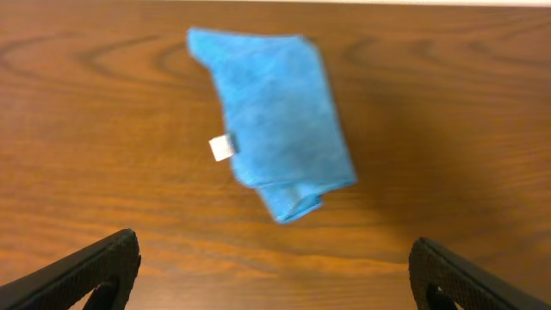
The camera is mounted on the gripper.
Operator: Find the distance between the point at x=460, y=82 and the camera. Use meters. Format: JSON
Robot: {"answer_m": 0.342}
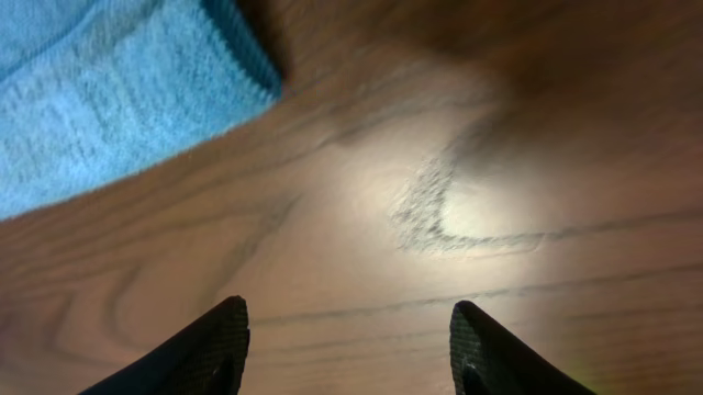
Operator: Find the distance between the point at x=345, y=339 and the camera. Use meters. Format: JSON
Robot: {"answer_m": 0.175}
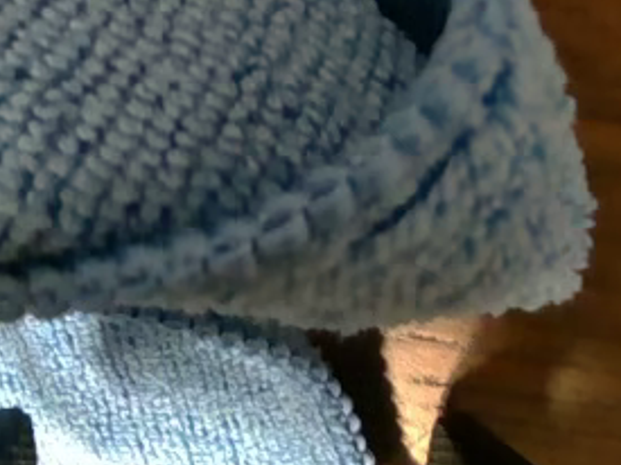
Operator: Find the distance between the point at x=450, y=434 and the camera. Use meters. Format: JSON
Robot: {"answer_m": 0.094}
